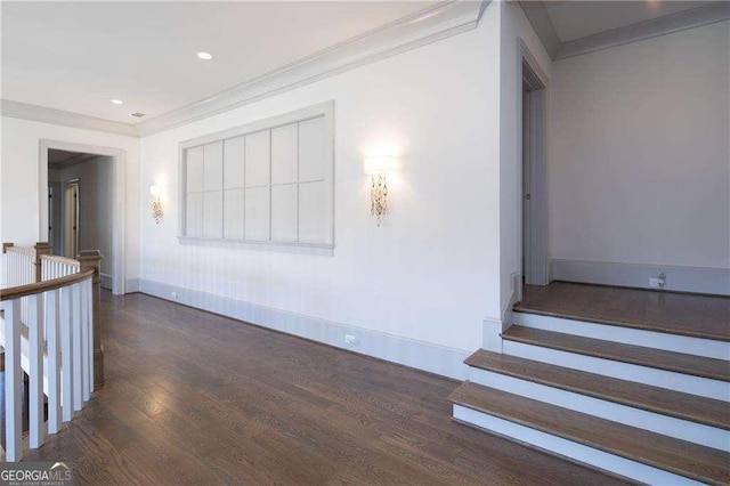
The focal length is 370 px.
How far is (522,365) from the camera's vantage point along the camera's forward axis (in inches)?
104

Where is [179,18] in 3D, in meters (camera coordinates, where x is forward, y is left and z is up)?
(3.25, 1.63, 1.97)

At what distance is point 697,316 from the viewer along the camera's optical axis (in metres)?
2.83

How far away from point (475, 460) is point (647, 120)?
13.0 ft

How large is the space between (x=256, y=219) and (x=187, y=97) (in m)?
2.07

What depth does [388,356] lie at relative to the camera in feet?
11.7

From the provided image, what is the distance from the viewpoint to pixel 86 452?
7.08ft

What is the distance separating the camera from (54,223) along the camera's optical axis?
977 cm

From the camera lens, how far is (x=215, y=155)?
18.0 feet

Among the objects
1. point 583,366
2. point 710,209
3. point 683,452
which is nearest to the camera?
point 683,452

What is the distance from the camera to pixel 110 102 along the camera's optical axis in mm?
5469

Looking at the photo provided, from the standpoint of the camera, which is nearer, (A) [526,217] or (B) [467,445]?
(B) [467,445]

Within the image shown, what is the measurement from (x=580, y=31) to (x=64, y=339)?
540 centimetres

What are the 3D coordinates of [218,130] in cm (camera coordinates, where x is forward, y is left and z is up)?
(537, 213, 163)

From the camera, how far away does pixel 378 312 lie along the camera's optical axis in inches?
144

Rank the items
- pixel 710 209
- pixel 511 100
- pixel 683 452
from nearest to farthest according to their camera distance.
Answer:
pixel 683 452 → pixel 511 100 → pixel 710 209

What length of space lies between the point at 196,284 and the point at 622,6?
20.3ft

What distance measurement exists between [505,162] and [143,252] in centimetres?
656

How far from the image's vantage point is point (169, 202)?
6.23 metres

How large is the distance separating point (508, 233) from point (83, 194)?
9.46m

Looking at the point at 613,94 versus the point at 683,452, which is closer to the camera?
the point at 683,452

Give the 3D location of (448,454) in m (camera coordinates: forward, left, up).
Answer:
(2.16, -0.49, -1.24)
